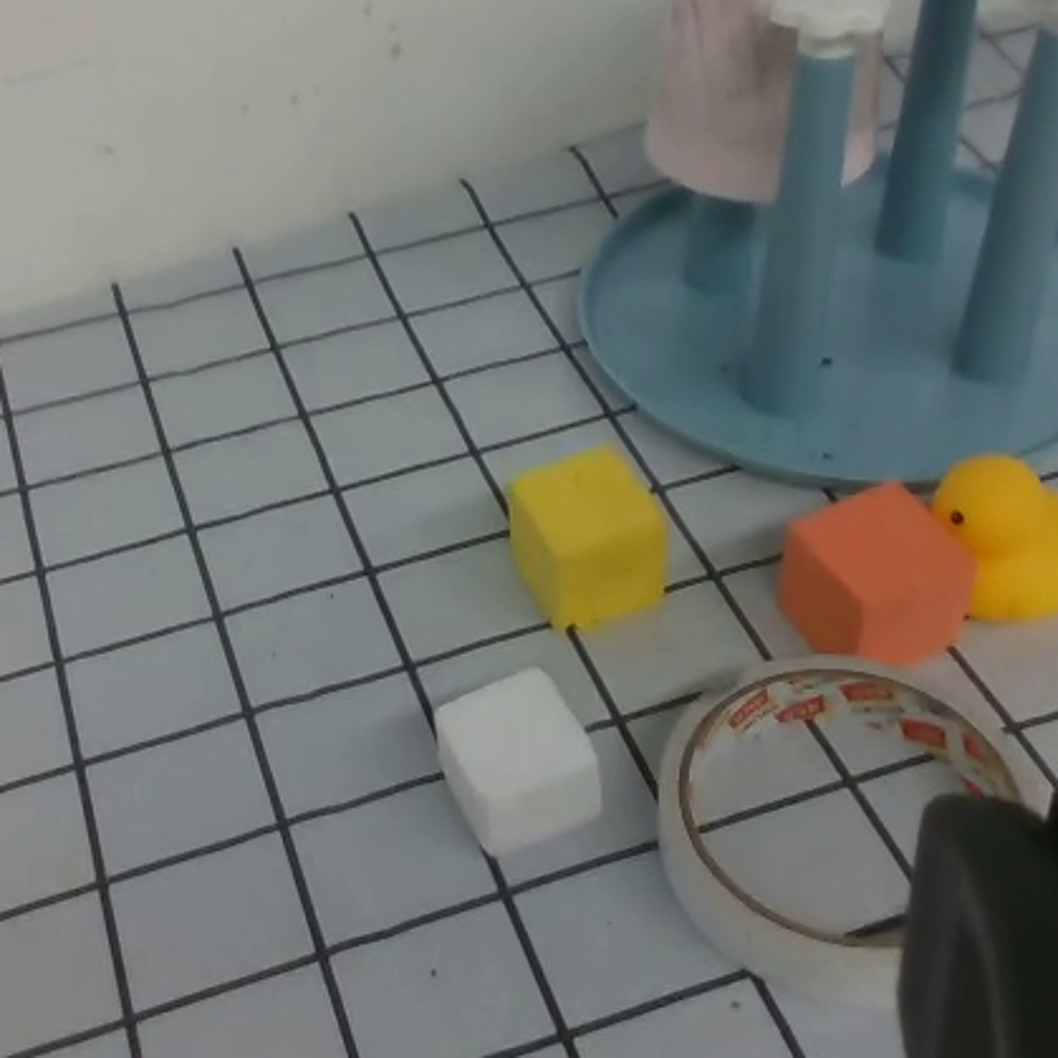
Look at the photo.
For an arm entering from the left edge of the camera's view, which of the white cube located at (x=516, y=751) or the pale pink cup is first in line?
The white cube
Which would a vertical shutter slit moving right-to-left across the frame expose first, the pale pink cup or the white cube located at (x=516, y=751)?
The pale pink cup
